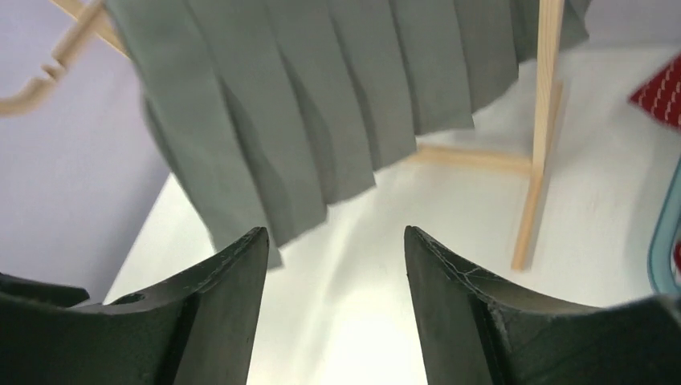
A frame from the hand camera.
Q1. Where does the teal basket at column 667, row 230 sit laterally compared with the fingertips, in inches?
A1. 12 in right

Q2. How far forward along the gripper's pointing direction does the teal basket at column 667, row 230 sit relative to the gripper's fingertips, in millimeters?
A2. 95 mm

